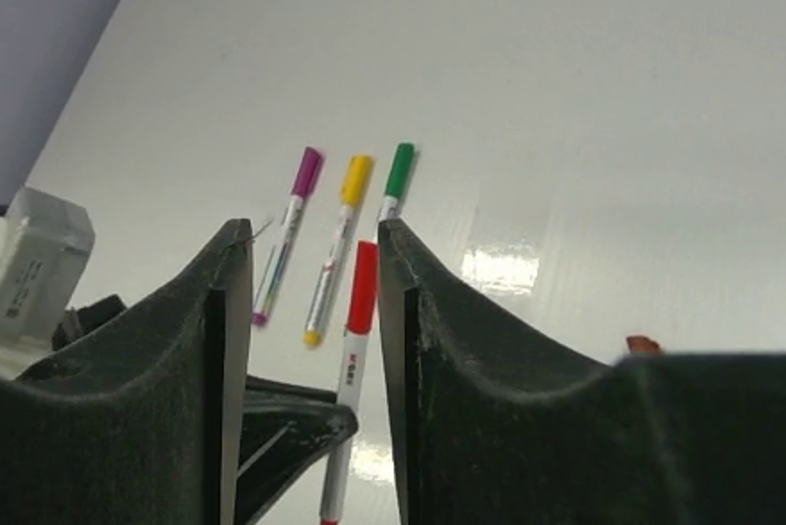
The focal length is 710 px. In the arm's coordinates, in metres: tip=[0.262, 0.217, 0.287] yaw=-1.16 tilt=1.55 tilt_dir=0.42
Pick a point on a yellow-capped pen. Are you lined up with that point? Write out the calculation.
Yellow-capped pen: pixel (357, 176)
Where the gripper would land if lowered straight down: (624, 483)
Offset right in the image ≈ -0.129 m
Offset up in the image ≈ 0.220 m
Image right, in the arm's axes = (cos(yaw), sin(yaw)) = (cos(-1.16), sin(-1.16)) = (0.399, -0.917)
Image up, in the arm's axes = (-sin(yaw), cos(yaw)) = (0.917, 0.399)
Move = offset right · image right + offset up · image up = -0.129 · (0.399, -0.917) + 0.220 · (0.917, 0.399) = (0.150, 0.206) m
Goal = tip + move = (0.262, 0.217) + (0.150, 0.206) = (0.412, 0.423) m
Distance to move = √(0.150² + 0.206²) = 0.255 m
Lined up (within 0.02 m)? 0.255 ≥ 0.02, so no
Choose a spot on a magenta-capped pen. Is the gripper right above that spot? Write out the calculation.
Magenta-capped pen: pixel (314, 160)
Where the gripper would land if lowered straight down: (624, 483)
Offset right in the image ≈ -0.166 m
Offset up in the image ≈ 0.250 m
Image right, in the arm's axes = (cos(yaw), sin(yaw)) = (cos(-1.16), sin(-1.16)) = (0.399, -0.917)
Image up, in the arm's axes = (-sin(yaw), cos(yaw)) = (0.917, 0.399)
Move = offset right · image right + offset up · image up = -0.166 · (0.399, -0.917) + 0.250 · (0.917, 0.399) = (0.163, 0.252) m
Goal = tip + move = (0.262, 0.217) + (0.163, 0.252) = (0.425, 0.469) m
Distance to move = √(0.163² + 0.252²) = 0.300 m
Lined up (within 0.02 m)? 0.300 ≥ 0.02, so no
